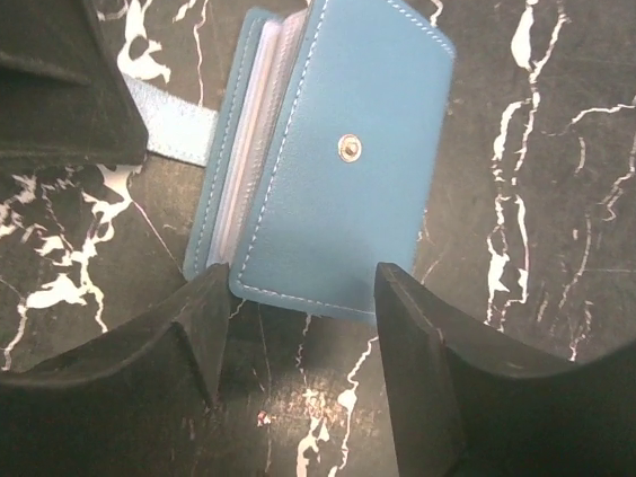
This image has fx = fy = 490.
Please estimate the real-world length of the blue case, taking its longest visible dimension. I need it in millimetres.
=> 103 mm or so.
